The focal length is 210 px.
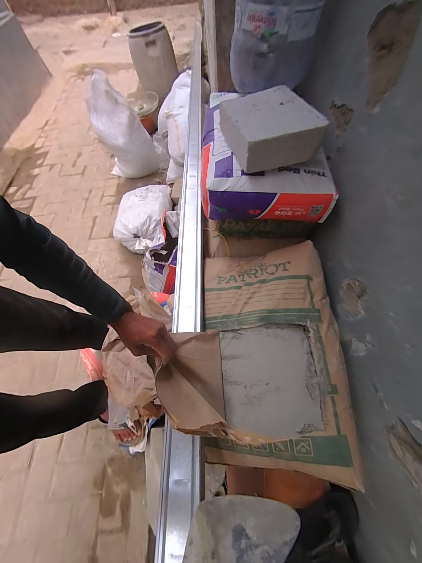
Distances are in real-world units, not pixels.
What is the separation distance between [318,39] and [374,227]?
53.7 centimetres

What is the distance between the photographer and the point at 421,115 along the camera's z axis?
354 mm

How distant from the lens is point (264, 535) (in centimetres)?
26.0

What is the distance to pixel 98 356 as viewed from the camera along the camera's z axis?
99.8cm

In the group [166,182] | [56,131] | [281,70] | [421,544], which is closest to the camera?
[421,544]

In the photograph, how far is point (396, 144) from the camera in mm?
400

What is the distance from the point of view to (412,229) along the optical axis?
395 mm

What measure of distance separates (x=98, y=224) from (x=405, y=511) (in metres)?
1.74

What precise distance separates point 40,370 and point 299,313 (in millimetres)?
1225

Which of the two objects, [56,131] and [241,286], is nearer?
[241,286]

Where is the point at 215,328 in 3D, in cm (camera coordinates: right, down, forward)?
(1.3, 12.0, 53.9)

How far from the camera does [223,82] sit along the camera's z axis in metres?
0.80

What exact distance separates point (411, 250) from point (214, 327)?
436 mm

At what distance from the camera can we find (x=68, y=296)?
15.27 inches

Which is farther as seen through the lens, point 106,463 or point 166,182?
point 166,182

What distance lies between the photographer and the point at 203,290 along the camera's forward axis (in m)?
0.63

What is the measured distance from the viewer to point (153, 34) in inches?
59.97

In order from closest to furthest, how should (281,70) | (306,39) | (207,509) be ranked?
(207,509), (306,39), (281,70)

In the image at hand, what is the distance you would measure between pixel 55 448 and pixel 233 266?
3.374 ft

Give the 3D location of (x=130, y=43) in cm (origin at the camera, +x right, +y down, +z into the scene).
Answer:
(-66.0, -194.9, 171.1)

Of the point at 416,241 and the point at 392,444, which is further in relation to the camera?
the point at 392,444

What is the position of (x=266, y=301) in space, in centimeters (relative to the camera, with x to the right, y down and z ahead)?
(13.8, 5.0, 51.8)

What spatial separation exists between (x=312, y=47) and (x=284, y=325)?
76.3 centimetres
